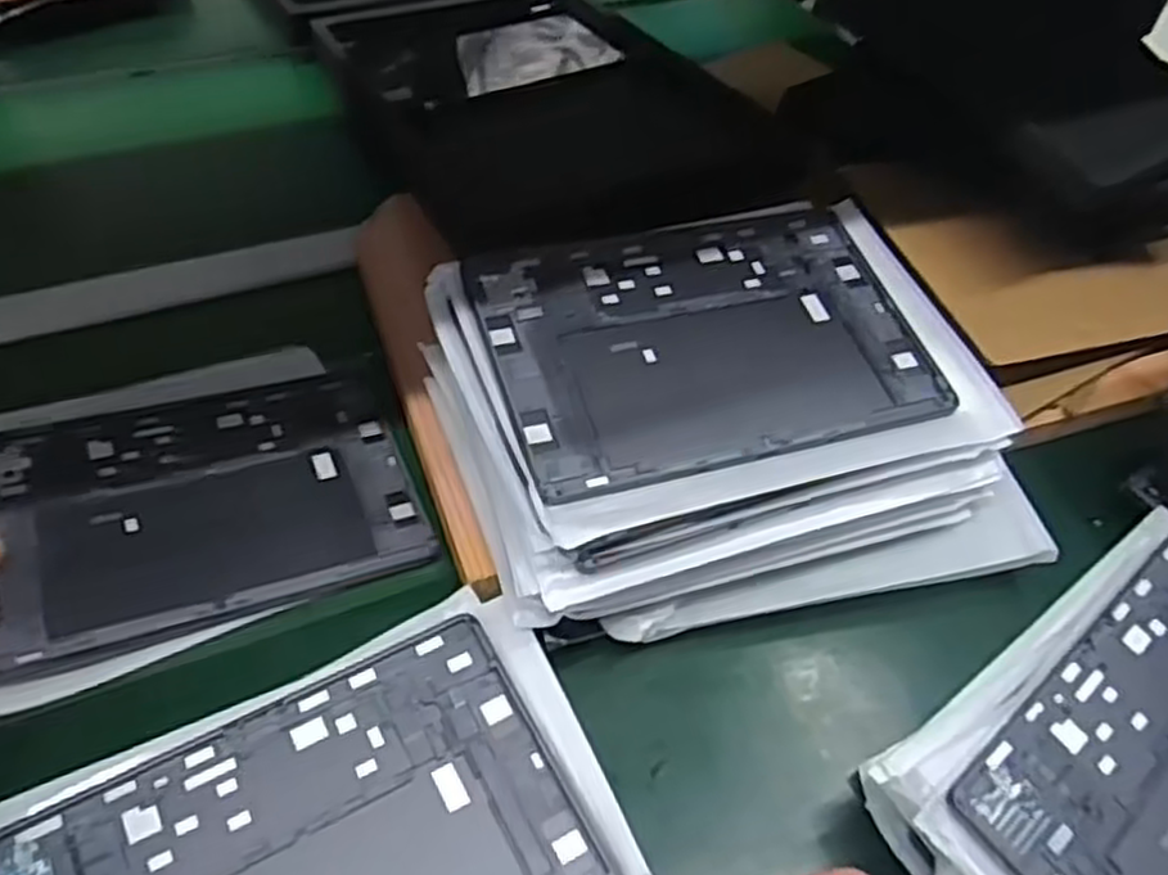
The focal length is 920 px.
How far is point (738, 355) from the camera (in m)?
0.537
